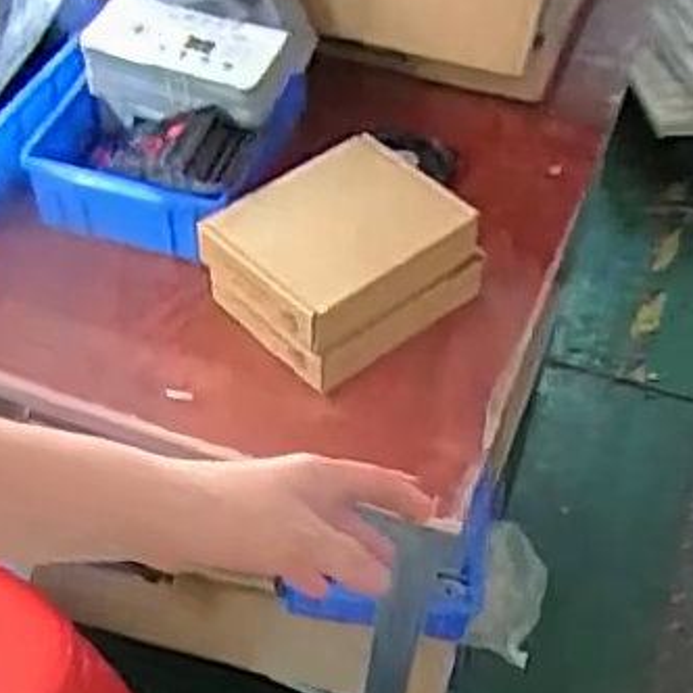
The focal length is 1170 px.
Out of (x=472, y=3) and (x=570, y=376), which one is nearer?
(x=472, y=3)

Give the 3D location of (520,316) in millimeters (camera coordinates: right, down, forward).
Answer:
(134, -23, 904)

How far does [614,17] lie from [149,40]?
54.7 centimetres

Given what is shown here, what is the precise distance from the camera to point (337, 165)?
921 mm

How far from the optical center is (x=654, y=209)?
6.629 ft

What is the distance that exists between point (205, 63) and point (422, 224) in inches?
8.67

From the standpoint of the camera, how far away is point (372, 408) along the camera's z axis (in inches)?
34.73

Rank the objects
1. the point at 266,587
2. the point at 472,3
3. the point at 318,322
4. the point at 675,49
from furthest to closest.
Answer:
1. the point at 675,49
2. the point at 266,587
3. the point at 472,3
4. the point at 318,322

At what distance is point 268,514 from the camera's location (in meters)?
0.497

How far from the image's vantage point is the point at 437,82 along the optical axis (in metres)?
1.108

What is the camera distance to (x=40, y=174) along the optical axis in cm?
91.8

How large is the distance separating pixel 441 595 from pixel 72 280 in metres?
0.505

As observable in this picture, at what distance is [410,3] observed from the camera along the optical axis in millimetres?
1137

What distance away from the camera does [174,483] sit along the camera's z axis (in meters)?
0.487

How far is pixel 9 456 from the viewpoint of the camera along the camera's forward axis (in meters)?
0.473

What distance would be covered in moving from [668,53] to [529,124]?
0.865 meters

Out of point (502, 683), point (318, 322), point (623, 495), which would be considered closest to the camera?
point (318, 322)

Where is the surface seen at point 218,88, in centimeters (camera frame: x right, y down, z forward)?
(-10.0, -20.0, 91.3)

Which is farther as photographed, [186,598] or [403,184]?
[186,598]

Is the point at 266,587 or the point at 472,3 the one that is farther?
the point at 266,587

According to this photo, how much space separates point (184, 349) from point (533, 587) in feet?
1.958

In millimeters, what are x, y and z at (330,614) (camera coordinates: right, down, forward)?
(-16, 277, 1200)

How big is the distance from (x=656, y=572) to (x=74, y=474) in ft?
4.143
